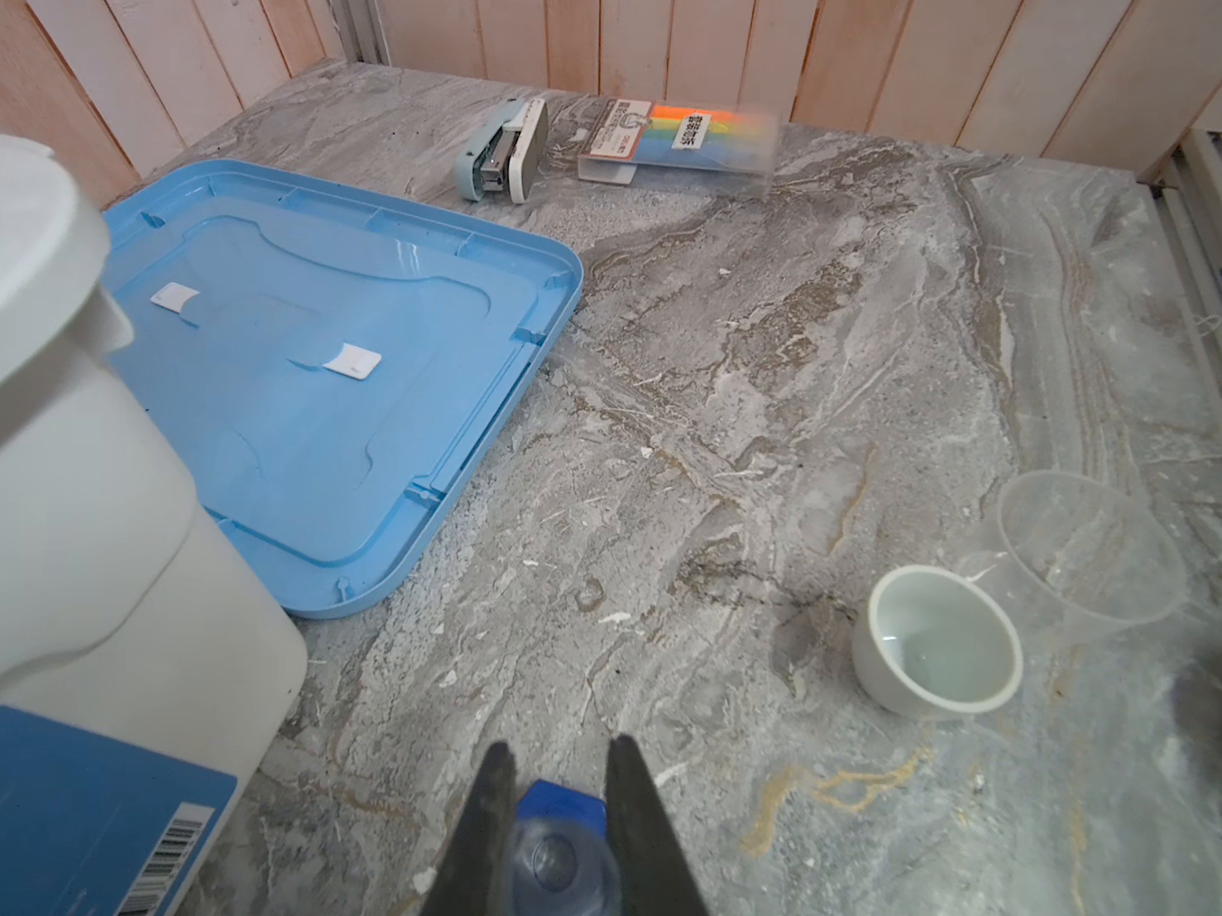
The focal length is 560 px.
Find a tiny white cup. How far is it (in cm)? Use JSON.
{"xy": [936, 649], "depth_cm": 20.0}
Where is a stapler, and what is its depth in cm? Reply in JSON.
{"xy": [495, 163], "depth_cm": 39.1}
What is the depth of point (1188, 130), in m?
0.416
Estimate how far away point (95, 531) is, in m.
0.111
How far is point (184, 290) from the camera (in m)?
0.349
